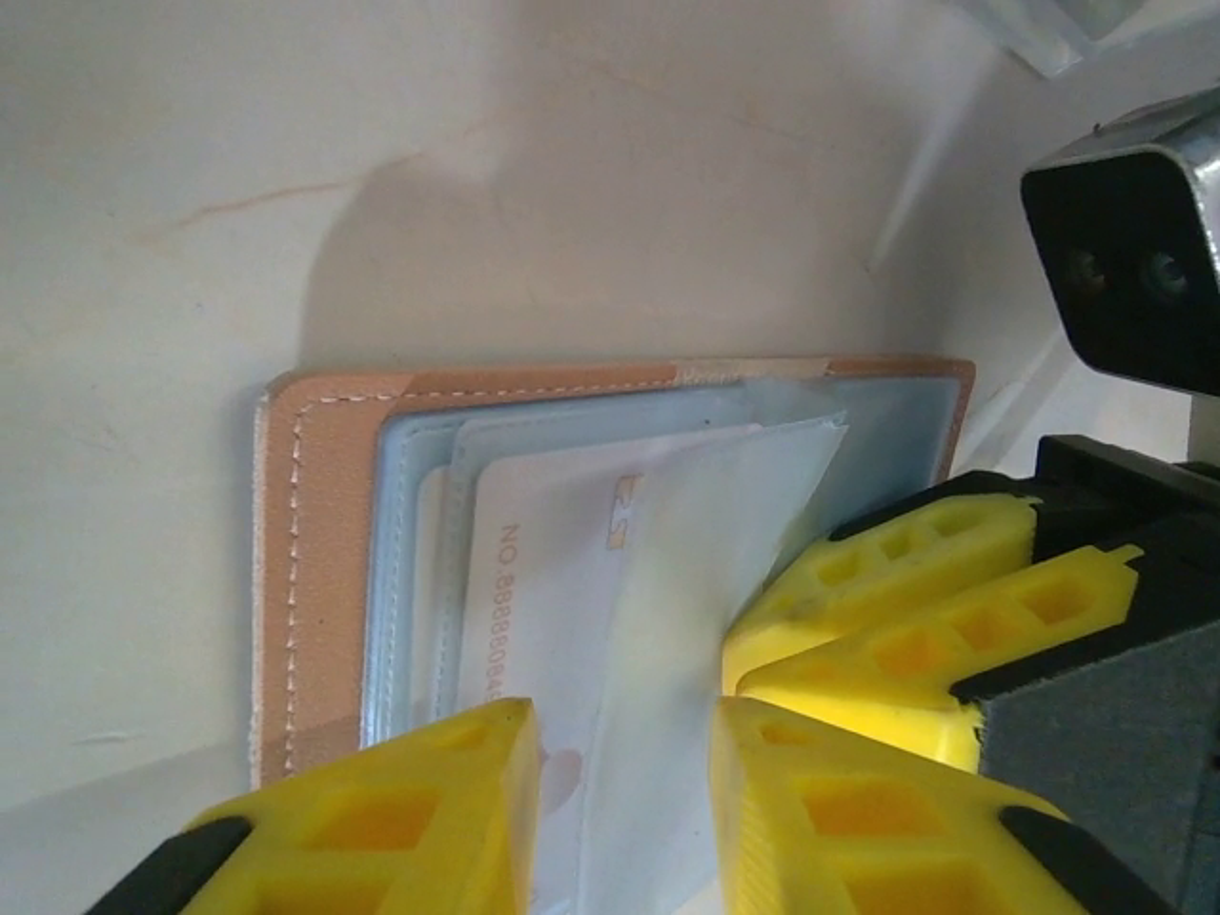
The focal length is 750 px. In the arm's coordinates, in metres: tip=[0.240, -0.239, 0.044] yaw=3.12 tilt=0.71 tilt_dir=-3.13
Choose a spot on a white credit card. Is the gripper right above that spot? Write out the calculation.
White credit card: pixel (544, 610)
Where the gripper would land: (511, 640)
Gap right in the picture ≈ 0.006 m
Gap up in the picture ≈ 0.003 m
Picture right, in the arm's axes = (cos(yaw), sin(yaw)) = (cos(3.12), sin(3.12)) = (-1.000, 0.022)
Picture up, in the arm's axes = (-sin(yaw), cos(yaw)) = (-0.022, -1.000)
Move = gap right × picture right + gap up × picture up = 0.006 × (-1.000, 0.022) + 0.003 × (-0.022, -1.000) = (-0.006, -0.003) m
Target = tip + move = (0.240, -0.239) + (-0.006, -0.003) = (0.234, -0.242) m
Length of the move = √((-0.006)² + (-0.003)²) = 0.007 m
Lined up (within 0.02 m)? 0.007 < 0.02, so yes
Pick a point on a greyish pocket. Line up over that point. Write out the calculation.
Greyish pocket: pixel (429, 574)
Where the gripper would land: (511, 640)
Gap right in the picture ≈ -0.011 m
Gap up in the picture ≈ 0.017 m
Picture right, in the arm's axes = (cos(yaw), sin(yaw)) = (cos(3.12), sin(3.12)) = (-1.000, 0.022)
Picture up, in the arm's axes = (-sin(yaw), cos(yaw)) = (-0.022, -1.000)
Move = gap right × picture right + gap up × picture up = -0.011 × (-1.000, 0.022) + 0.017 × (-0.022, -1.000) = (0.011, -0.017) m
Target = tip + move = (0.240, -0.239) + (0.011, -0.017) = (0.251, -0.256) m
Length of the move = √(0.011² + (-0.017)²) = 0.02025 m
Lined up already (within 0.02 m)? 0.02025 ≥ 0.02, so no
